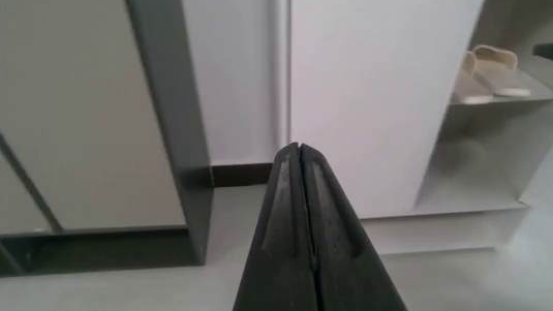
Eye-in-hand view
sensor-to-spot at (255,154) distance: 82.4 cm
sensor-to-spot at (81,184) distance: 52.6 cm
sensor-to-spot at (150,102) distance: 45.5 cm
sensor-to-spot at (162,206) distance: 56.7 cm
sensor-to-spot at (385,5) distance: 41.3 cm
